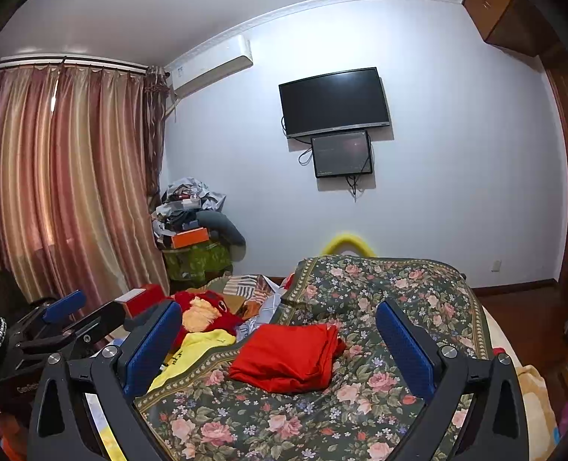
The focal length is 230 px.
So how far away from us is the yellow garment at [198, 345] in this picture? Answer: Roughly 56.6 centimeters.
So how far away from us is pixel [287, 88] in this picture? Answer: Roughly 139.6 centimeters.
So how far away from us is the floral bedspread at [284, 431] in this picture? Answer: Roughly 30.3 centimeters.
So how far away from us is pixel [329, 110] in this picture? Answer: Roughly 134.6 centimeters.
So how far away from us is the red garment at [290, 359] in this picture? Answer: Roughly 47.9 centimeters.
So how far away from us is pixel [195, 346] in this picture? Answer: Roughly 55.5 centimeters.
